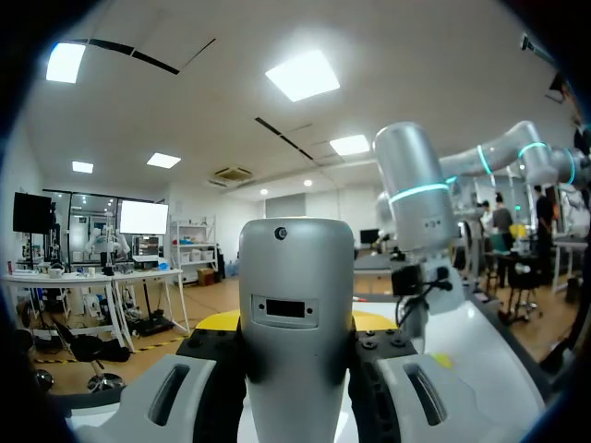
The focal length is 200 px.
Prompt: Let me know whether the inspection probe at pixel (295, 305) is farther from the camera than 0.1 meters. Return JSON.
Response: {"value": false}

Prompt: closer to camera: the surface at (415, 277) or the surface at (200, 303)? Return JSON.
Response: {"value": "surface at (415, 277)"}

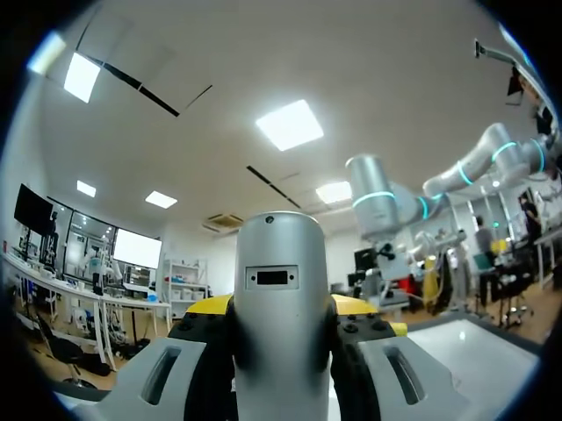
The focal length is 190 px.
Prompt: Let me know whether the inspection probe at pixel (281, 316) is farther from the camera than 0.2 meters. Return JSON.
Response: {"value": false}

Prompt: closer to camera: the surface at (251, 113) or the surface at (189, 153)? Return JSON.
Response: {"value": "surface at (251, 113)"}

